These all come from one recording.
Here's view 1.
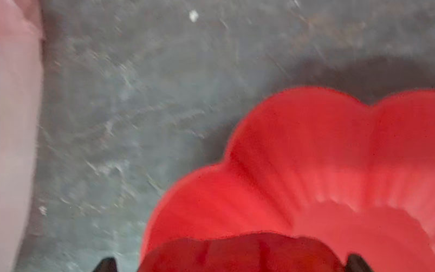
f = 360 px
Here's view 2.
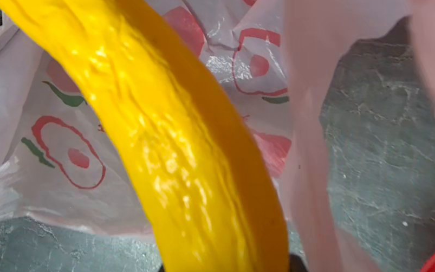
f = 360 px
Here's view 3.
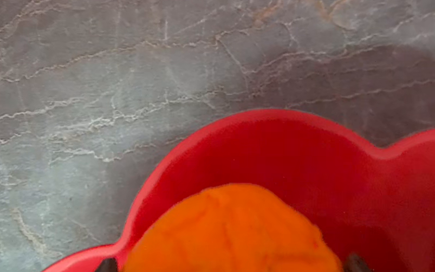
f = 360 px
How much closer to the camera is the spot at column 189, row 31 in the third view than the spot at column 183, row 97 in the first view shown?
11 centimeters.
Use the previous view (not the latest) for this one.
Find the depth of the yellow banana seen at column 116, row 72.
Approximately 8 centimeters.
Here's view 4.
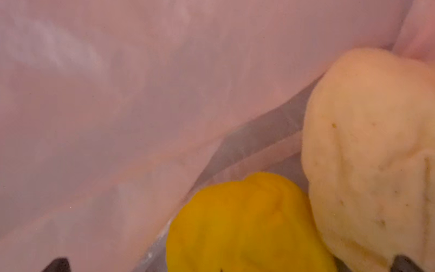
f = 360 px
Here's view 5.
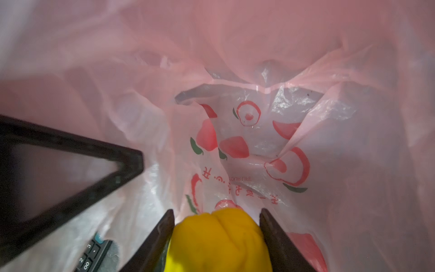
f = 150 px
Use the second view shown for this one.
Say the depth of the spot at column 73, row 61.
Approximately 8 centimeters.
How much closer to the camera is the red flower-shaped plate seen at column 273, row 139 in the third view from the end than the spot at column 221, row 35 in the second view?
20 centimeters.
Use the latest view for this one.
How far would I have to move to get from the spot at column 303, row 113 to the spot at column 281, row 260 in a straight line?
Approximately 12 centimeters.
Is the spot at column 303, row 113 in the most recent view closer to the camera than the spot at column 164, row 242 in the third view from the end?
No.
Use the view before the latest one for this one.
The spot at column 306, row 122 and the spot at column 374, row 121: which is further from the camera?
The spot at column 306, row 122.
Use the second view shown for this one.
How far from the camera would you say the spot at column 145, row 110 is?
Approximately 8 centimeters.
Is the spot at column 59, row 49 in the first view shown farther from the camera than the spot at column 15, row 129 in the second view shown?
Yes.
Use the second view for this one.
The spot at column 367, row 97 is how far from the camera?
Approximately 30 centimeters.
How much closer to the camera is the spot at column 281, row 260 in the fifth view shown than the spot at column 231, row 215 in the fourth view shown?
10 centimeters.
